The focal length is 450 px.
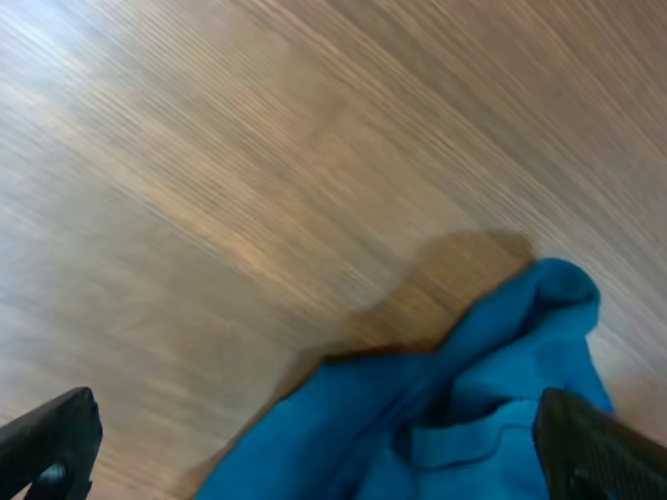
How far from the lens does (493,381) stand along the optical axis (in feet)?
0.891

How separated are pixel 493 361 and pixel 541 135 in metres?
0.137

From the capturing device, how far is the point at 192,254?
0.225 m

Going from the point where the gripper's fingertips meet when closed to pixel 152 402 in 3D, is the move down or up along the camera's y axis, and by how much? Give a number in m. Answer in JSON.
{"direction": "down", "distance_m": 0.048}

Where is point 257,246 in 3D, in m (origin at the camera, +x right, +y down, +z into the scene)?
(-0.039, -0.002, 0.233)

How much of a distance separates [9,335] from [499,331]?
0.871ft

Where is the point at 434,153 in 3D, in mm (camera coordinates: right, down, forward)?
(55, -53, 249)

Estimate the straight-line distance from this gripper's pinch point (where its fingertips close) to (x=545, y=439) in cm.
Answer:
4.7

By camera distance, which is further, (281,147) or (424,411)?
(424,411)

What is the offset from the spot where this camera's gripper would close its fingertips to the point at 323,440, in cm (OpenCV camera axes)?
(-0.3, 8.0, 17.2)

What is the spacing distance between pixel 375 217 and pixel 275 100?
0.265 ft

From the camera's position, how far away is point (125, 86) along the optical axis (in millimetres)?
197

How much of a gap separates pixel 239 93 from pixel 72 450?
0.171 m

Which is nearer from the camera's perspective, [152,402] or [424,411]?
[152,402]

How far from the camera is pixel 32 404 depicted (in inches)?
8.67

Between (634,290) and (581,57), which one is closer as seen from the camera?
(581,57)

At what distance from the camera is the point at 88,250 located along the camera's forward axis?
0.210 meters

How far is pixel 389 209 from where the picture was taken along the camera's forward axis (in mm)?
250

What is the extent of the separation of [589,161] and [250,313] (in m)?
0.224

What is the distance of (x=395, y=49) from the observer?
0.228 meters

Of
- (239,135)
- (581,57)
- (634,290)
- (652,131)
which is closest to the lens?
(239,135)

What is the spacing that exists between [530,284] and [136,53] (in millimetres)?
251

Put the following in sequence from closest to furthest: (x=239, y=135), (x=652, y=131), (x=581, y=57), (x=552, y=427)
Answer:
(x=552, y=427), (x=239, y=135), (x=581, y=57), (x=652, y=131)

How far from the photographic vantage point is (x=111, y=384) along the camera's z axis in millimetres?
229

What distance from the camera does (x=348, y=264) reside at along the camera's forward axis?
251 mm

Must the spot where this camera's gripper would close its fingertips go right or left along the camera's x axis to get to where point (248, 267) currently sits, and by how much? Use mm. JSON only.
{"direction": "left", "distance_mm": 41}

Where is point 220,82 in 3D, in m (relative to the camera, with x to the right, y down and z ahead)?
(-0.053, -0.078, 0.208)
